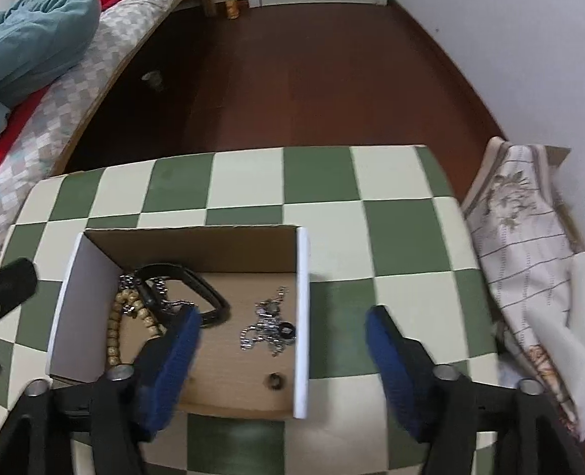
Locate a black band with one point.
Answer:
(189, 291)

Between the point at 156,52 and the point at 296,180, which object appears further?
the point at 156,52

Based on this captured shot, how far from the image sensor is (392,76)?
117.5 centimetres

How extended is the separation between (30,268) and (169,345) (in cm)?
9.4

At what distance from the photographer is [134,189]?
322mm

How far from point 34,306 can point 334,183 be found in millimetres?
360

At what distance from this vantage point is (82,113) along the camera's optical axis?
19.74 inches

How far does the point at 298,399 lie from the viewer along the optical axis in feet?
0.489

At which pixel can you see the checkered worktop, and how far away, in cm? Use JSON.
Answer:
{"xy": [401, 230], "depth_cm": 27.9}

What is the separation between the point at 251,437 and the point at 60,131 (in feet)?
1.946

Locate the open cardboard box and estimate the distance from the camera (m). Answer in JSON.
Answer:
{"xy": [303, 321], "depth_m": 0.171}

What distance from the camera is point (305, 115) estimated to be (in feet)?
3.438

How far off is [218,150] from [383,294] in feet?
2.835

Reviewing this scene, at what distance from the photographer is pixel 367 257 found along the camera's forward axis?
0.268 metres

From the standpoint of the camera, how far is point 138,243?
225 mm

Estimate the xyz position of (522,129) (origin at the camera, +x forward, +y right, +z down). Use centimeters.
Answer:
(75.4, 74.0, -33.7)

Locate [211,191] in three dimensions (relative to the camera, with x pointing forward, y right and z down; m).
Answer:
(0.313, -0.084, -0.048)

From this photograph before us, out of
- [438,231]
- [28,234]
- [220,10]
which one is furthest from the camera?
[220,10]

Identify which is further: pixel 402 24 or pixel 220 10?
pixel 220 10

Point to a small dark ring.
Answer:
(275, 380)

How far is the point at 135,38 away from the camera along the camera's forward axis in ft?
2.237
